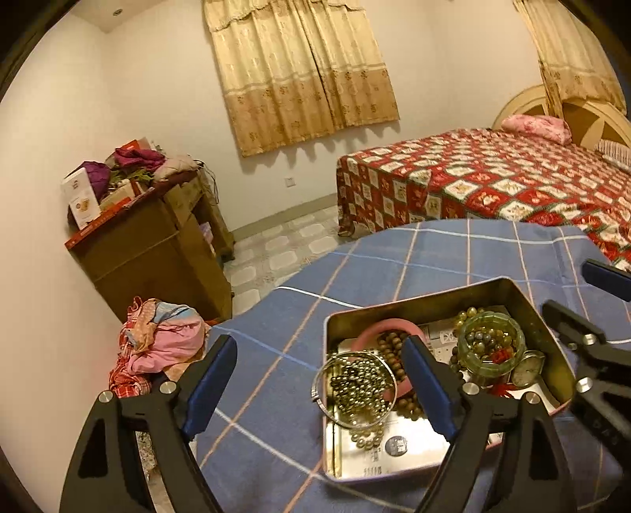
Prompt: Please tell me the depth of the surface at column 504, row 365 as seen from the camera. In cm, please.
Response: 13.5 cm.

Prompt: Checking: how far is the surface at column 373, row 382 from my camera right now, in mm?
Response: The surface at column 373, row 382 sits about 172 mm away.

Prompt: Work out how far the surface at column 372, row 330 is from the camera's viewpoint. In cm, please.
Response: The surface at column 372, row 330 sits about 22.6 cm away.

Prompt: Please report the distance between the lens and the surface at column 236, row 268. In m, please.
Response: Estimated at 1.756 m.

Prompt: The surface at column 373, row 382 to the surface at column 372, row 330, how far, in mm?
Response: Just about 63 mm.

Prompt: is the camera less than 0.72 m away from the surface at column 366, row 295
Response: Yes.

